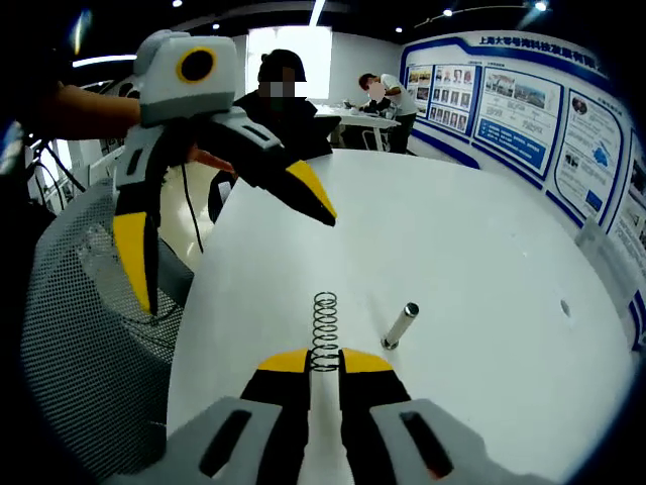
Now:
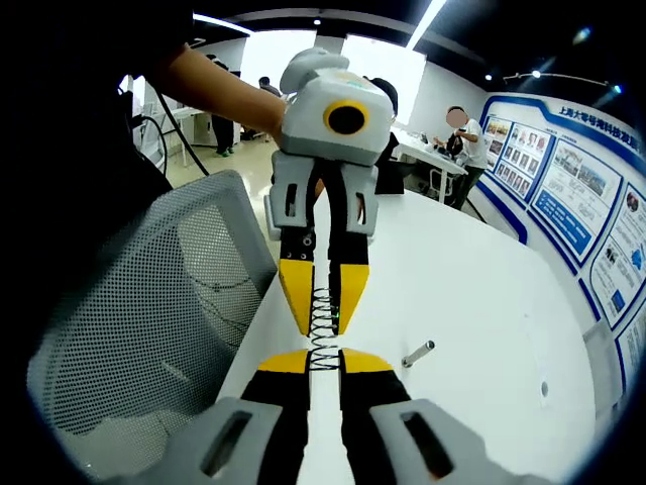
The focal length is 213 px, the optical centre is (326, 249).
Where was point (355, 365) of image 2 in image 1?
on the gripper
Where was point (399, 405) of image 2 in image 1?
on the gripper
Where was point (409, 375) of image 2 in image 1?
[397, 358]
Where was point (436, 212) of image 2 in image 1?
[376, 159]
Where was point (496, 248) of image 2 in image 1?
[452, 178]
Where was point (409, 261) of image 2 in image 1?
[353, 214]
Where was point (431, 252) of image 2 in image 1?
[378, 198]
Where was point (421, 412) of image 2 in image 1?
on the gripper
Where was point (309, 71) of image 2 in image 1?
moved
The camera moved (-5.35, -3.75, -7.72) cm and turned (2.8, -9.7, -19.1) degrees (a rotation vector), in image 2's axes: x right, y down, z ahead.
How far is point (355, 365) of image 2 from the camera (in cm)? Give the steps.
Match in image 1: it moves with the camera, so can't triangulate
Estimated depth ≈ 9.1 cm
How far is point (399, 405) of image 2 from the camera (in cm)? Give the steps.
Match in image 1: it moves with the camera, so can't triangulate
Estimated depth ≈ 5.2 cm
